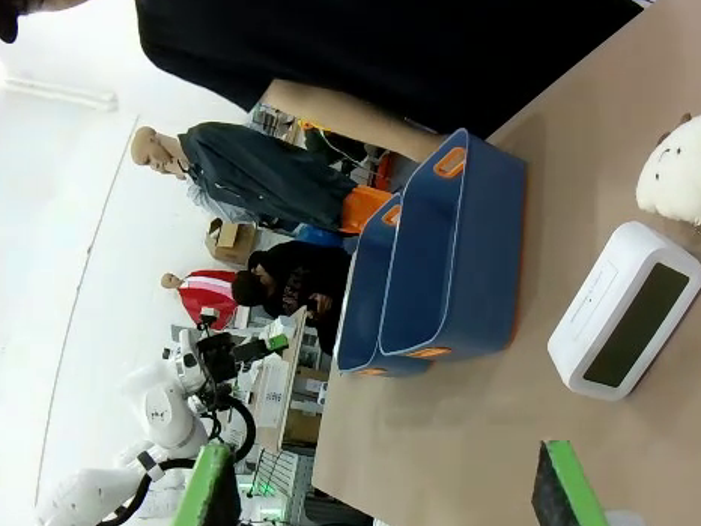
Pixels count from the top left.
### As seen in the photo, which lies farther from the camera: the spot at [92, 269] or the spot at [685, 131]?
spot at [92, 269]

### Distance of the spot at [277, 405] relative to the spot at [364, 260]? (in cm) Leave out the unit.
130

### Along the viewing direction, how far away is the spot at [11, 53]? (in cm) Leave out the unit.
401

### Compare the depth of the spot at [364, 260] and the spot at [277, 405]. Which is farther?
spot at [277, 405]

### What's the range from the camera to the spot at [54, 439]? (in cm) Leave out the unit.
411

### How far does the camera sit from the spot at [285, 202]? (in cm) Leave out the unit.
224

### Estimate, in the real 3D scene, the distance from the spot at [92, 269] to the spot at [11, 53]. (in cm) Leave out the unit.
218

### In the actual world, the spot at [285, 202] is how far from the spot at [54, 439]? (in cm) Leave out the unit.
347

